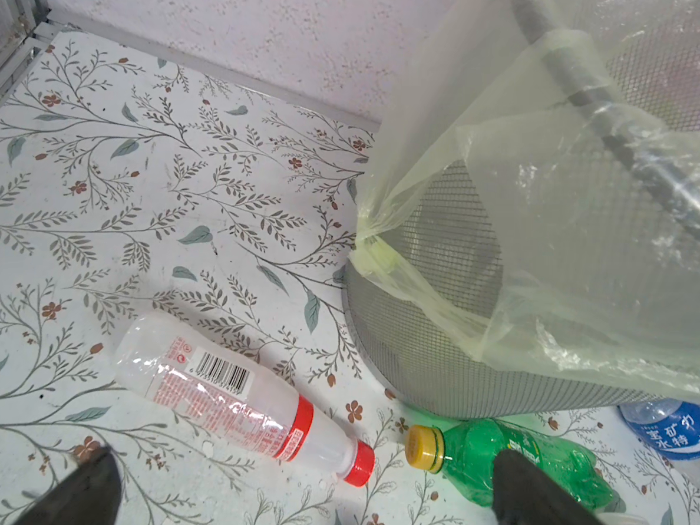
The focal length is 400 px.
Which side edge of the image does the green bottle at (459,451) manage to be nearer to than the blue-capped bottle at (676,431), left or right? left
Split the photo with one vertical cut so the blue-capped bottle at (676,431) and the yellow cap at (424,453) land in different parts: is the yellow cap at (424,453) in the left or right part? left
